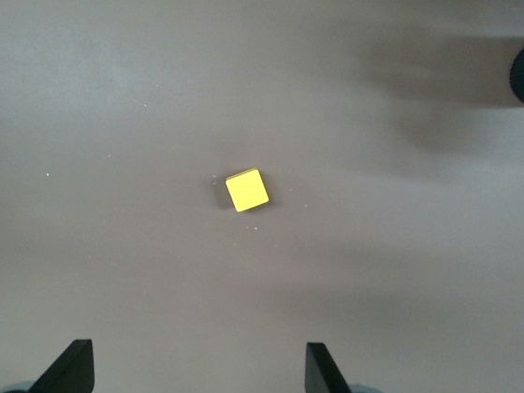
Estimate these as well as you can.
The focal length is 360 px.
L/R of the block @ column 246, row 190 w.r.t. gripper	right
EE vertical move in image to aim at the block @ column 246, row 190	up
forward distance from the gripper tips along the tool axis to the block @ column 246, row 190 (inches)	14.6
